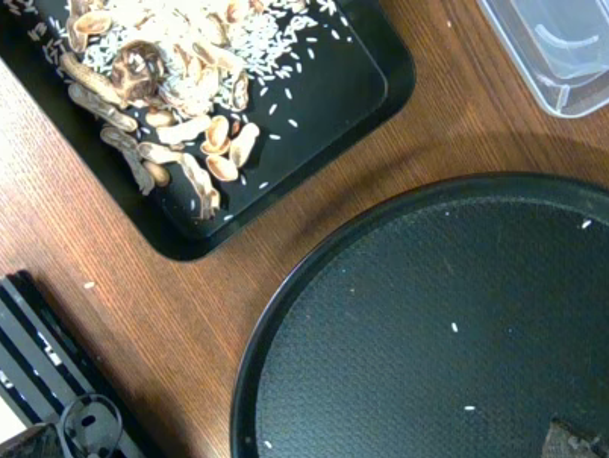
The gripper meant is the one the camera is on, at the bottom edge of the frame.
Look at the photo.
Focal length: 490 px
what correction lines the end effector up with the small black tray at (352, 90)? horizontal and vertical
Round it. Answer: Before approaching the small black tray at (352, 90), the arm must first move 0.03 m to the right and 0.04 m up.
Would the small black tray at (352, 90) remain out ahead of the end effector after it moves 0.1 m forward? (Y/N) Answer: Y
